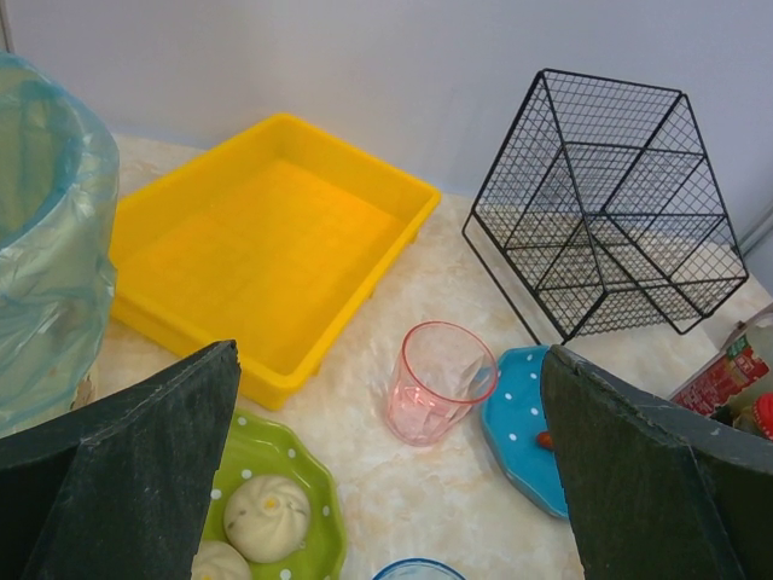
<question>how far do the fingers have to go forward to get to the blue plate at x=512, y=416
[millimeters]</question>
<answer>The axial distance from the jaws to the blue plate at x=512, y=416 is 155 mm.</answer>
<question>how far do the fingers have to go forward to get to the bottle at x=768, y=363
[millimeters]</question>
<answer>The axial distance from the jaws to the bottle at x=768, y=363 is 158 mm.</answer>
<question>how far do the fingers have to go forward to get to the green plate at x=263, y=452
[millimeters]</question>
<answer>The axial distance from the jaws to the green plate at x=263, y=452 is 86 mm.</answer>
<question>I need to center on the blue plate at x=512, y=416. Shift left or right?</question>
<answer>The side of the gripper that the blue plate at x=512, y=416 is on is the right.</answer>
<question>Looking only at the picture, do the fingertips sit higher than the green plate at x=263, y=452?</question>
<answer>Yes.</answer>
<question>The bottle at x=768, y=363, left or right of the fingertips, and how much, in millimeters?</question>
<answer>Taken left-right from the claw, the bottle at x=768, y=363 is located 331 mm to the right.</answer>
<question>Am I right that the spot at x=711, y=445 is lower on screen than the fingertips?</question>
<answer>Yes.</answer>
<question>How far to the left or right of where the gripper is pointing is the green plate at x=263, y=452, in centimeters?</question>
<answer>The side offset from the fingertips to the green plate at x=263, y=452 works out to 9.5 cm to the left.</answer>
